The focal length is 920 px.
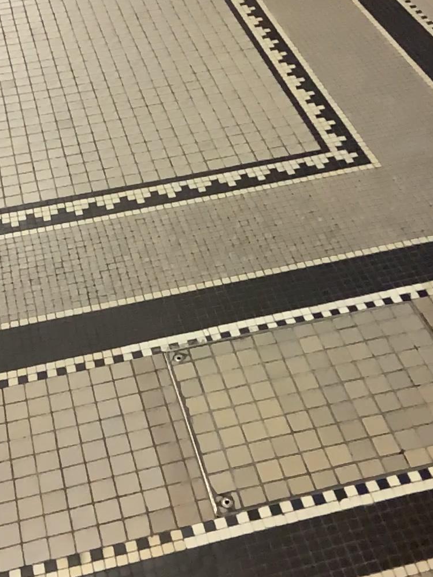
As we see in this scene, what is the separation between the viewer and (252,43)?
285cm

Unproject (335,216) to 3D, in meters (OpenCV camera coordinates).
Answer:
(0.29, -0.17, 2.23)

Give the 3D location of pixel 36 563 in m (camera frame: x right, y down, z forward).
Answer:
(-0.30, 0.46, 1.58)

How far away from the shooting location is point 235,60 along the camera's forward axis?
110 inches

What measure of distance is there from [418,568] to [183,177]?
116cm

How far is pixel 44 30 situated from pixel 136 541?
1899 millimetres

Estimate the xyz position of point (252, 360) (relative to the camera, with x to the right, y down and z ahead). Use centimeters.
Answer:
(7, 14, 191)

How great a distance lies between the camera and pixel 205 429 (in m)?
1.78

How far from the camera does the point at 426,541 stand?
1605 mm

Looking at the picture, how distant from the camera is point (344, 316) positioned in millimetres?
1988

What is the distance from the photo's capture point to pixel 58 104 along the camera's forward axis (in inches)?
103

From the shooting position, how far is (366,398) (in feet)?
6.00

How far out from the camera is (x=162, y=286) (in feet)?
6.78

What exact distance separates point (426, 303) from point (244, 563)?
730 mm

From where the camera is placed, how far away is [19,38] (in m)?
2.91

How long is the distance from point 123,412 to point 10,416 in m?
0.22
